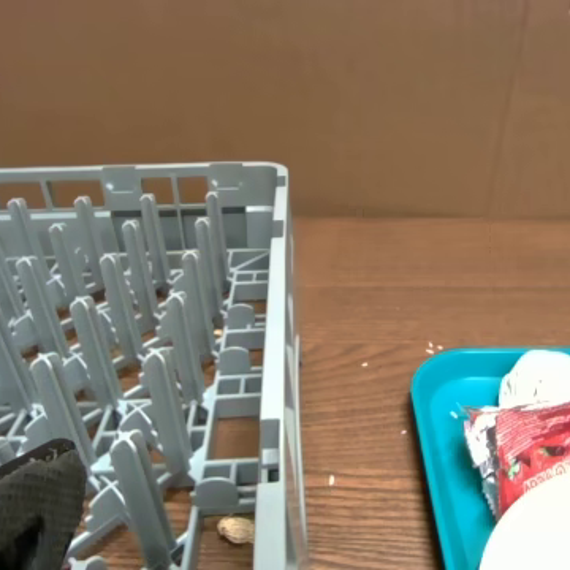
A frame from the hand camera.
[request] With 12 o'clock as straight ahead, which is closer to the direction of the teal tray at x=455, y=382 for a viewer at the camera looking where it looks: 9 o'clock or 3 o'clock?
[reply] 3 o'clock
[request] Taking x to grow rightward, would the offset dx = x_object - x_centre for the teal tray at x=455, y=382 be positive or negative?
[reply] positive
